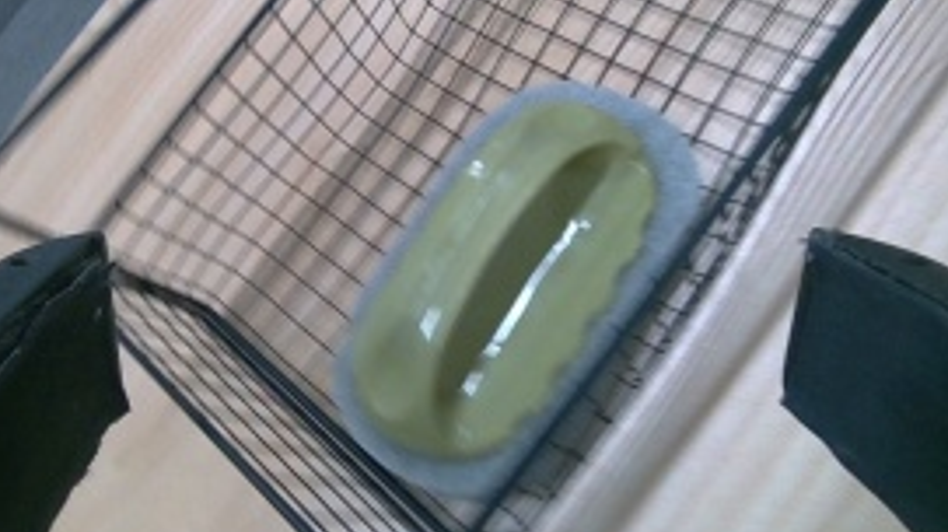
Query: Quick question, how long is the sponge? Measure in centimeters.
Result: 13.5
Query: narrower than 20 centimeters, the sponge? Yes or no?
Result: yes
